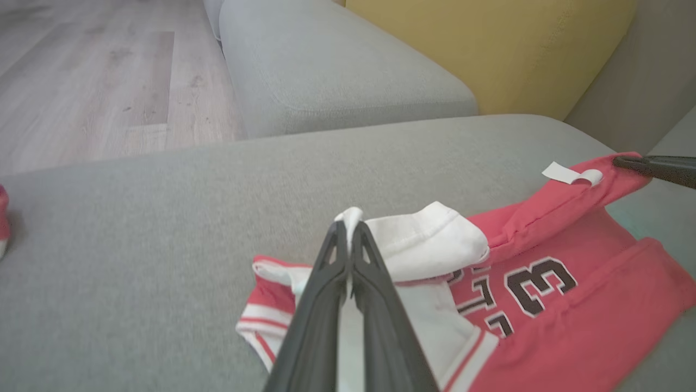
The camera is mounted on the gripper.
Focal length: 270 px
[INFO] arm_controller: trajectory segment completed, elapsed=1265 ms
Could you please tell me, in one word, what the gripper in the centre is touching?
Fabric
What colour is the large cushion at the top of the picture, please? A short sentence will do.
The large cushion is yellow.
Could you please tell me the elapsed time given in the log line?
The elapsed time is 1265 ms.
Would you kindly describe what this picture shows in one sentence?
A dark gripper is touching a red and white jersey lying on a grey sofa, with another dark tool tip at the right holding up part of it, and a yellow cushion and a pale wooden floor behind.
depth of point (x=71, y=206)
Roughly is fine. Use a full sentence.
The depth of point (x=71, y=206) is 246 mm.
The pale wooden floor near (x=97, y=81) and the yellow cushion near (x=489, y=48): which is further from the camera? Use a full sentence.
In this photo, of the pale wooden floor near (x=97, y=81) and the yellow cushion near (x=489, y=48), the more distant one is the pale wooden floor.
